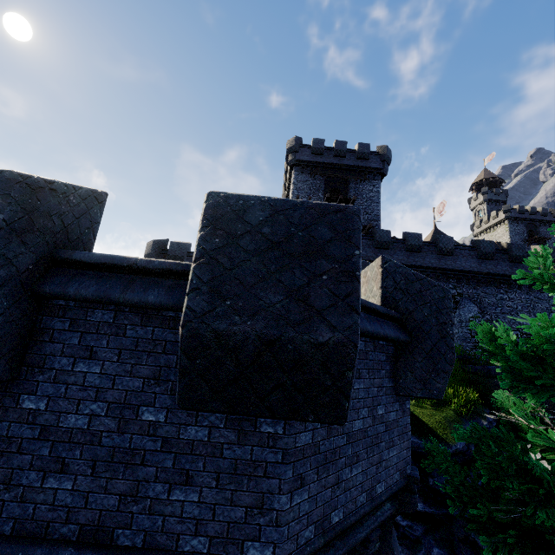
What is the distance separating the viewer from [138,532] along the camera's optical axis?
236cm

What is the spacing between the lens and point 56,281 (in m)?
2.72

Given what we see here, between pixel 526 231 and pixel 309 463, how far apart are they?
79255 mm

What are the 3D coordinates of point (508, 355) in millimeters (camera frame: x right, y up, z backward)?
(3819, -1297, -4586)

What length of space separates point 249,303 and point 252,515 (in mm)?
1896

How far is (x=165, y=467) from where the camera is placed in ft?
8.14

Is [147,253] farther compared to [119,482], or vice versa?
[147,253]

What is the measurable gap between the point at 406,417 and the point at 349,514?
6.43 ft

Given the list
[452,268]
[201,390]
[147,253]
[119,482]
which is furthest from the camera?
[452,268]

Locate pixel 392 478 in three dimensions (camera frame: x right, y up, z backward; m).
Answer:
(1.66, -2.89, -4.00)

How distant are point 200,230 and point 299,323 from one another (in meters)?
1.11

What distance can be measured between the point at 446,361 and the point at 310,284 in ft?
11.7

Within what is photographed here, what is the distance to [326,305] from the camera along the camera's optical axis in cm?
216

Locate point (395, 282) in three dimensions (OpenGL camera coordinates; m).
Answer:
(2.02, -0.08, -4.75)

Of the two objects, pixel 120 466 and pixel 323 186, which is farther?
pixel 323 186

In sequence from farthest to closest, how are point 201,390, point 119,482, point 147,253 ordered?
point 147,253 → point 119,482 → point 201,390

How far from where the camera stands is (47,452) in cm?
247

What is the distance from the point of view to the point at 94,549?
2.28 m

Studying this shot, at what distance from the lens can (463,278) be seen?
2645cm

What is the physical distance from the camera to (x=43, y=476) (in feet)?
7.97

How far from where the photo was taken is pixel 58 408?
2.56 meters

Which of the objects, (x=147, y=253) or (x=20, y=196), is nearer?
(x=20, y=196)

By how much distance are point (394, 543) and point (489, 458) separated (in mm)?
2175
